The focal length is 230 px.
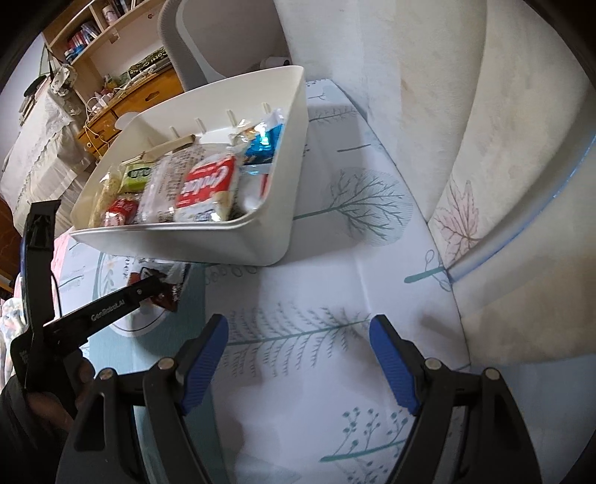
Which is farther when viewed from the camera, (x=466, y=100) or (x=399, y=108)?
(x=399, y=108)

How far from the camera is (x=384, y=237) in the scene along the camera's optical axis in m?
0.196

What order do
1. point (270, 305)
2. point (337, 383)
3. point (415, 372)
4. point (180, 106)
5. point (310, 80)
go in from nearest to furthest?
point (415, 372) → point (337, 383) → point (270, 305) → point (180, 106) → point (310, 80)

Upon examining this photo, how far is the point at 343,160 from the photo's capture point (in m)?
0.240

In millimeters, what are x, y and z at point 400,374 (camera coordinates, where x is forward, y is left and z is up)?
(76, -40, -47)

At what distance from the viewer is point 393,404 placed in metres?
0.139

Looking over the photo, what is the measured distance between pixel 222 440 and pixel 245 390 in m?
0.060

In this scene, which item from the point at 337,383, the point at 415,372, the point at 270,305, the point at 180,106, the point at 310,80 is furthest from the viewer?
the point at 310,80

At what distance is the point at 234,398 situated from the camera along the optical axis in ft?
0.527

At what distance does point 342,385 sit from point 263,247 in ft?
0.399

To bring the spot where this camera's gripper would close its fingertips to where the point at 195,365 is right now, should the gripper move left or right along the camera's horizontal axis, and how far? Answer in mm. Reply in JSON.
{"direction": "left", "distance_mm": 42}

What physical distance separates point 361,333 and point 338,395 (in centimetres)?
5.3

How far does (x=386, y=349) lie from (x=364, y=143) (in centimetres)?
24.0

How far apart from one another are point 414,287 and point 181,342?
21.8cm

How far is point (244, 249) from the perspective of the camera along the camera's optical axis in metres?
0.160

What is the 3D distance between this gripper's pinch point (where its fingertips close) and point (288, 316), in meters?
0.057

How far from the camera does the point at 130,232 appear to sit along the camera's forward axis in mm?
153

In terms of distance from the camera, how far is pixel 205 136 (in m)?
0.313

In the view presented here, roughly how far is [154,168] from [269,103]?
18.1cm

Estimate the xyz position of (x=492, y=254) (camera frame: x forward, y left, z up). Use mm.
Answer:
(109, -125, 1)

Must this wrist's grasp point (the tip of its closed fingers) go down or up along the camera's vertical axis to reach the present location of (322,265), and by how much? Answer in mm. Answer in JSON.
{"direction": "up", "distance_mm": 28}

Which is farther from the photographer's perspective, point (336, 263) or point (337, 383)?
point (336, 263)

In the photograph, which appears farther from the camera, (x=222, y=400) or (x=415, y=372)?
(x=222, y=400)

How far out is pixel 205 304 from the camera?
0.653 feet

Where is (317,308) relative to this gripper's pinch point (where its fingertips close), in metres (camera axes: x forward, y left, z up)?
(0.052, -0.013, -0.006)

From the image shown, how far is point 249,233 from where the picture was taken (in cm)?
13.5

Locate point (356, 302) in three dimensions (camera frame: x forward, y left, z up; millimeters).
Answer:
(178, -46, -38)
